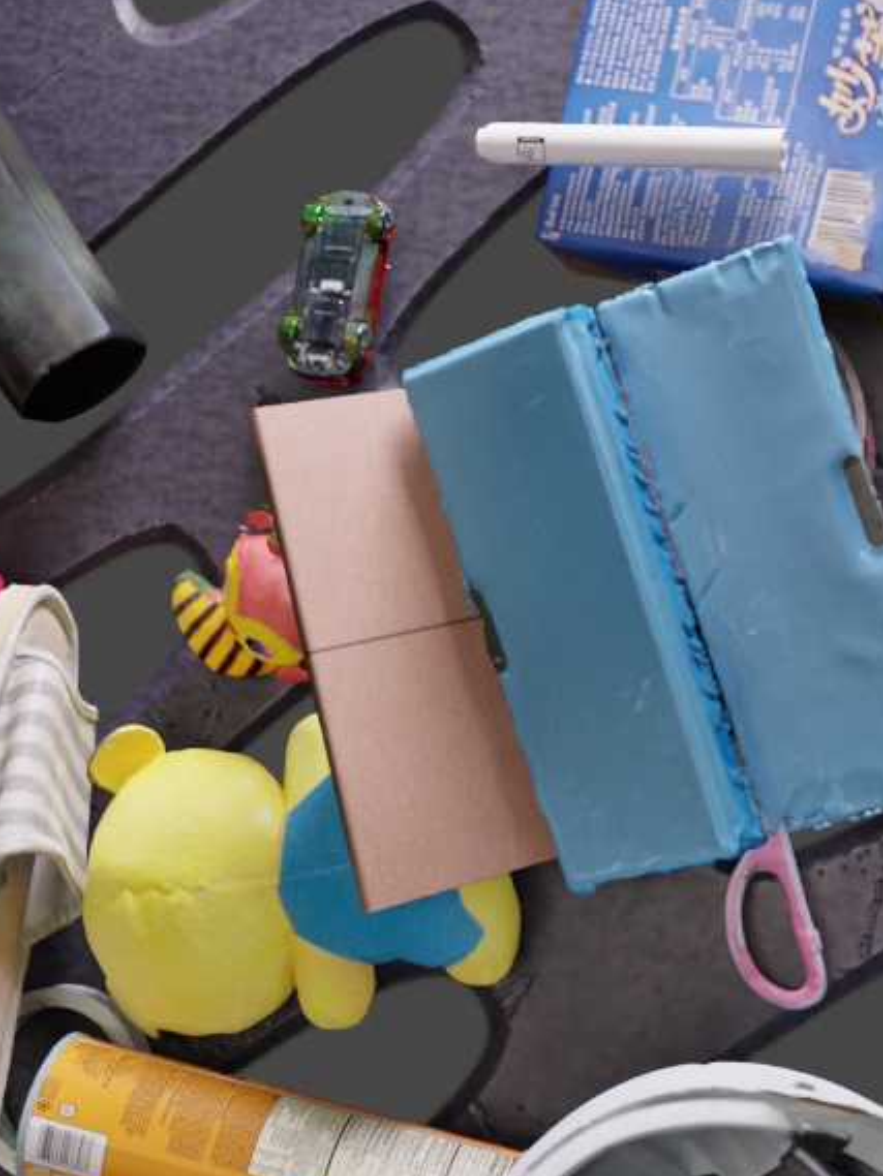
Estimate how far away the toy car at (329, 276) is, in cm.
88.6
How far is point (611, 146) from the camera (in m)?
0.778
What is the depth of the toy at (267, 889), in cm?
85.0
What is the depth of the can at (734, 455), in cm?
81.1
